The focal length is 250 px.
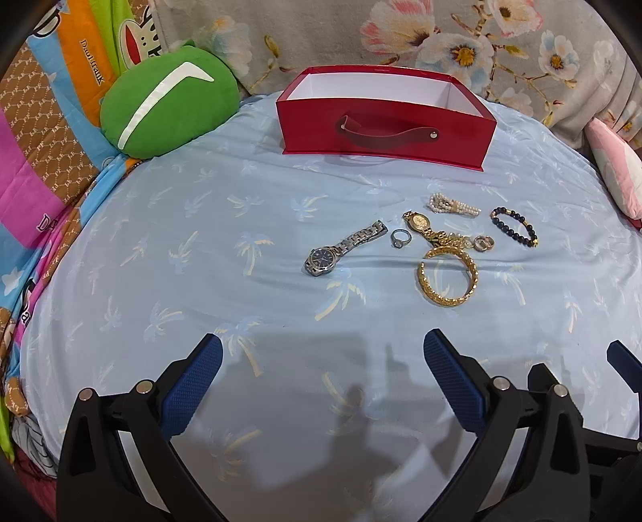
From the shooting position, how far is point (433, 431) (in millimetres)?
128

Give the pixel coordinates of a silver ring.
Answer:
(400, 237)

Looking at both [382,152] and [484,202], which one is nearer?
[484,202]

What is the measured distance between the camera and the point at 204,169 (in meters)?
0.36

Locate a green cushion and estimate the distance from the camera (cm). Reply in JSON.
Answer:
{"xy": [168, 108], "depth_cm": 39.6}

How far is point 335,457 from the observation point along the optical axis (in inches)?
4.95

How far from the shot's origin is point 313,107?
0.972ft

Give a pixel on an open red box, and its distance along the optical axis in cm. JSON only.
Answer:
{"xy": [384, 133], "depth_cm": 31.1}

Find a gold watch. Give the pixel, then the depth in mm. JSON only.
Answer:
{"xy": [421, 223], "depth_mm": 240}

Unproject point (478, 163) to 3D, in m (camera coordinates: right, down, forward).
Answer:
(0.251, -0.155, 0.313)

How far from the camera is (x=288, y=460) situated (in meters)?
0.13

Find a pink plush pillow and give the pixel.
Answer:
[618,176]

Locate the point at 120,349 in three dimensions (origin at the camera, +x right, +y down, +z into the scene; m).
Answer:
(-0.202, 0.089, 0.175)

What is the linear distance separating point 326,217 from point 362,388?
6.87 inches

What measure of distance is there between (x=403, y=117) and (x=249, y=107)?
0.38m

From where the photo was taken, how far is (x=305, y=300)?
0.20 metres

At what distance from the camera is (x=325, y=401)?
15.2 centimetres

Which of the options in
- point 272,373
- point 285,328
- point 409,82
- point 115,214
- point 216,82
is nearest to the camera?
point 272,373

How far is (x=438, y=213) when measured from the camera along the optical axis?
0.26m

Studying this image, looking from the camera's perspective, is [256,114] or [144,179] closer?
[144,179]

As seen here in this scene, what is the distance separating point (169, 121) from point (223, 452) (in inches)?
23.33

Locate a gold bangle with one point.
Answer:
[447, 276]

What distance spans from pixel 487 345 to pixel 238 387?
0.656ft
